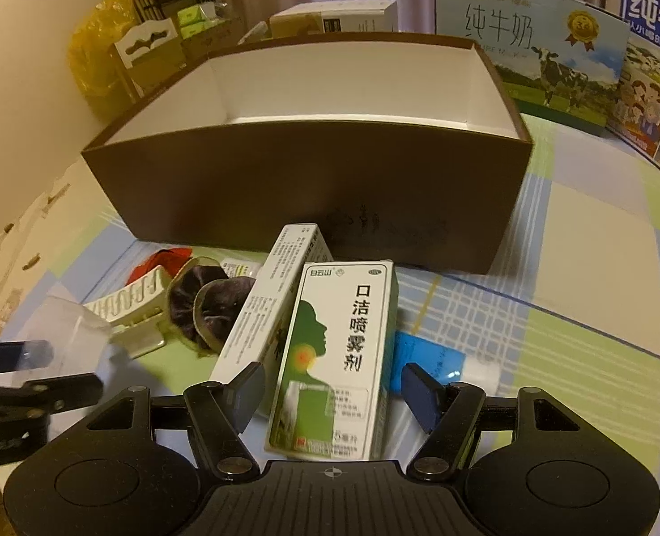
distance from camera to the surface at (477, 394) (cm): 8.5
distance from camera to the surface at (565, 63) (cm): 30.4
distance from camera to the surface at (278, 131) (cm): 18.2
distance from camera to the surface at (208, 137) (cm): 19.3
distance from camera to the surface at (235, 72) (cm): 38.6
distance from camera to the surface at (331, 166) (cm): 19.4
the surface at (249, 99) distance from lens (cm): 42.0
